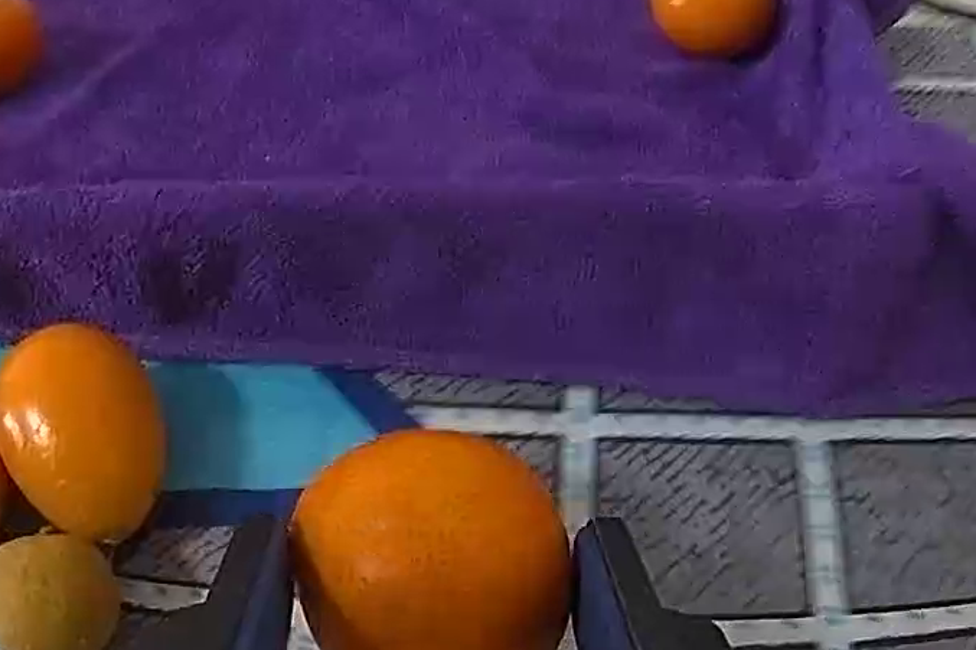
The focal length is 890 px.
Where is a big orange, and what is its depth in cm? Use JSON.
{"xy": [433, 561], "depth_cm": 9.9}
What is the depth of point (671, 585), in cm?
13.5
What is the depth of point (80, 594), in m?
0.128
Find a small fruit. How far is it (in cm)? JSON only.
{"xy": [49, 600], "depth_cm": 12.6}
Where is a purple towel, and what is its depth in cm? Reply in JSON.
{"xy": [353, 100], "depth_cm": 22.3}
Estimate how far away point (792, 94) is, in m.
0.195
